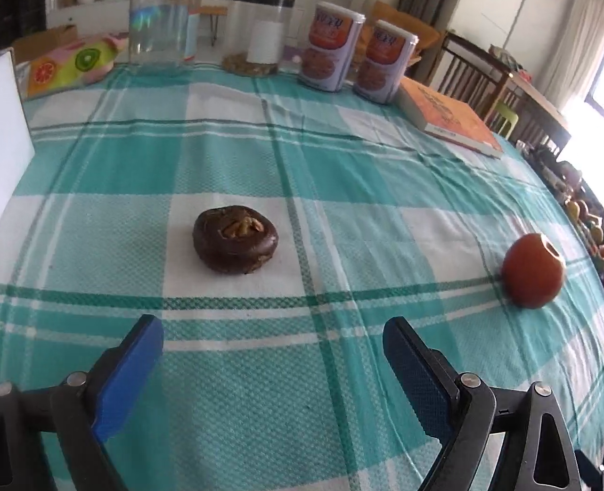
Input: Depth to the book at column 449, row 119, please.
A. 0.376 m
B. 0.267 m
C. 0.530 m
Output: A
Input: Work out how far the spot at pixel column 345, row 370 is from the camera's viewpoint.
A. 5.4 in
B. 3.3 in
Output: A
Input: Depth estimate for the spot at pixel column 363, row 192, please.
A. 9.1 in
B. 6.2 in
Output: A
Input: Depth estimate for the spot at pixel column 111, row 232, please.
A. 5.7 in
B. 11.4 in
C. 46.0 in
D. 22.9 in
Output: A
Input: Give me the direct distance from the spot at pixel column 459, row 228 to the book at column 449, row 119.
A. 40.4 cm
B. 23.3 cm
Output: B
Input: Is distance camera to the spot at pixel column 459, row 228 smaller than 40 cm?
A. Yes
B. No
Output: A
